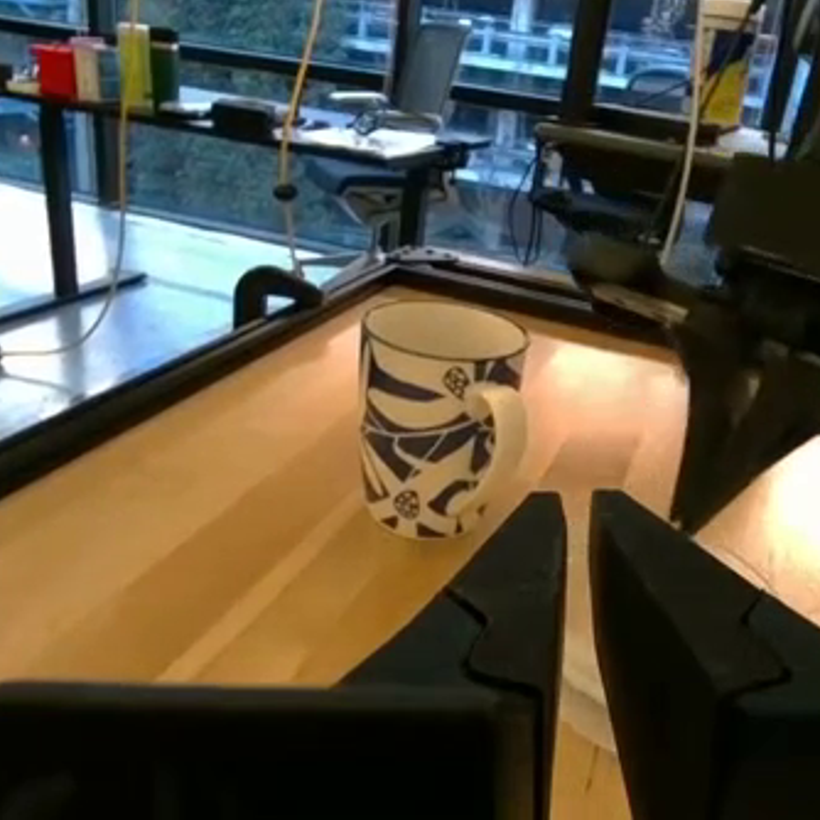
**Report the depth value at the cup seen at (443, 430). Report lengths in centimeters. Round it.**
Close to 38 cm.

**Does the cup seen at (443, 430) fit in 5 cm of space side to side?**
No

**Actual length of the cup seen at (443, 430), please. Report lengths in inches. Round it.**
I'd guess 5 in.

